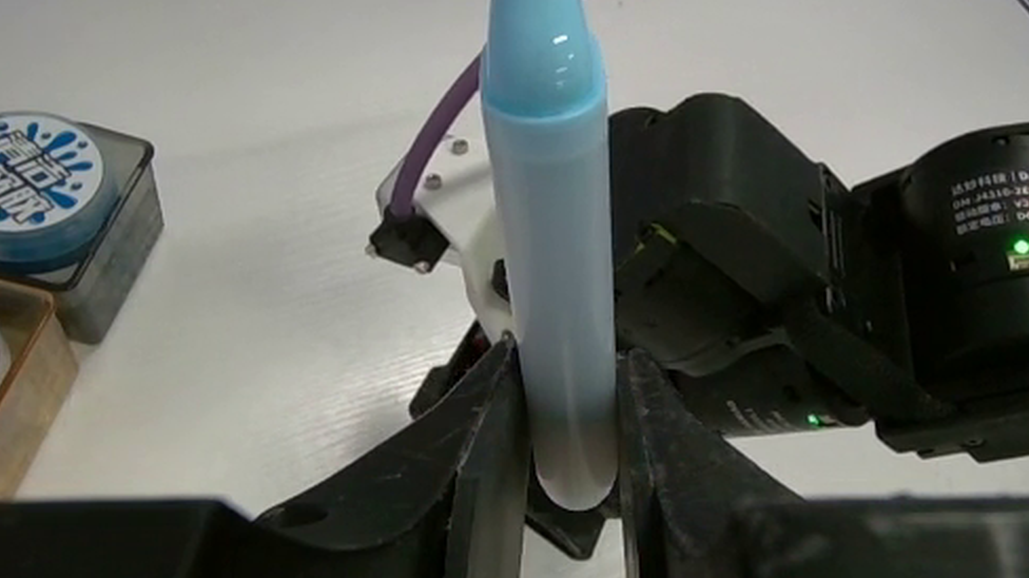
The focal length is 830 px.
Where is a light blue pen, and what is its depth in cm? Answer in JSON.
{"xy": [542, 79], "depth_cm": 8.6}
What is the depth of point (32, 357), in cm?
31.5
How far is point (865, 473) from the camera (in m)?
0.46
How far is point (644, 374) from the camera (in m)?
0.12
